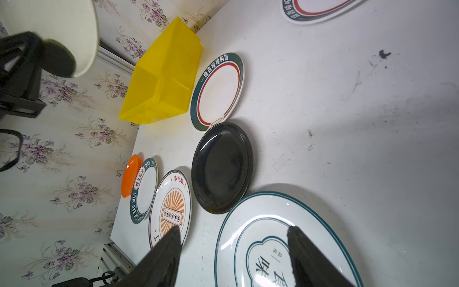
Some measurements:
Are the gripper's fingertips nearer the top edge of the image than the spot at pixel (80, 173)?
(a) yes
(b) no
(b)
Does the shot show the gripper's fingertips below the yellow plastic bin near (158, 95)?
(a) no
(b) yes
(b)
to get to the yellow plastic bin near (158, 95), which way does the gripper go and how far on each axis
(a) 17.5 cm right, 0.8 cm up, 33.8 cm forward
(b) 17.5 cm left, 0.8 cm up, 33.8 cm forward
(b)
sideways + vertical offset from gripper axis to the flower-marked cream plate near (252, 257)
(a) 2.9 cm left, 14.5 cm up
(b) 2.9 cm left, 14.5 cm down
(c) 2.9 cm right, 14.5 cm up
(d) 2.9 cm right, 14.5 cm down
(d)
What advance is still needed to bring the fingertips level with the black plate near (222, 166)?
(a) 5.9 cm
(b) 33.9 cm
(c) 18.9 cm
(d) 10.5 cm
(c)
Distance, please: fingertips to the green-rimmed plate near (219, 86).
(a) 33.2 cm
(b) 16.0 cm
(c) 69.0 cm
(a)
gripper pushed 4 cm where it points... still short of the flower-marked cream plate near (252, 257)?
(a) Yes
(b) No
(a)
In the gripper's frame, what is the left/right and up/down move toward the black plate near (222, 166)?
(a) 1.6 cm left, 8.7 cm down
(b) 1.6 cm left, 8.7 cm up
(a)
